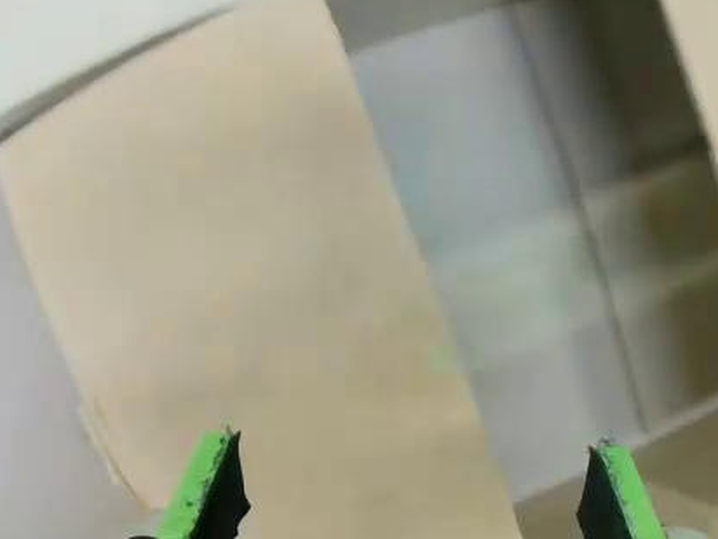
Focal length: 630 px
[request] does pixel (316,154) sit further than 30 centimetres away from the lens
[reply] No
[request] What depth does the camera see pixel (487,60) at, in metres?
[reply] Close to 0.303 metres.
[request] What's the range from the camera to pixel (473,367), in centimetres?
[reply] Looks like 31.3 centimetres.
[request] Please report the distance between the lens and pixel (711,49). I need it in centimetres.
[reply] Depth: 18.5 centimetres.
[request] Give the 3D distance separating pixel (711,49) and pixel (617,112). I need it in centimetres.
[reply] Looks like 12.3 centimetres.
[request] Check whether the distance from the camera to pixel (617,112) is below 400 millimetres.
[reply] Yes
